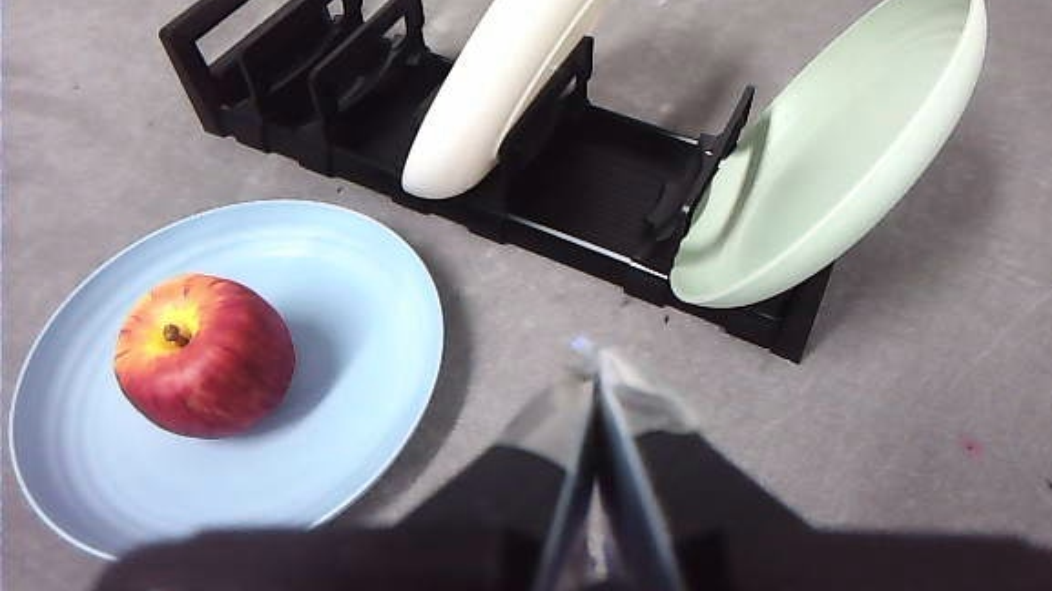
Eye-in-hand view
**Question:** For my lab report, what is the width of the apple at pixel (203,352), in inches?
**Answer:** 3.0

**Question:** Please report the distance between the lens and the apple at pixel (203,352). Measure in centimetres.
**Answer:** 35.2

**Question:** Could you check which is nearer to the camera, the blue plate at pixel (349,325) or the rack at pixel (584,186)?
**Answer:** blue plate

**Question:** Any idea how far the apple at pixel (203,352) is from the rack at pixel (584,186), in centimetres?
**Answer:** 23.1

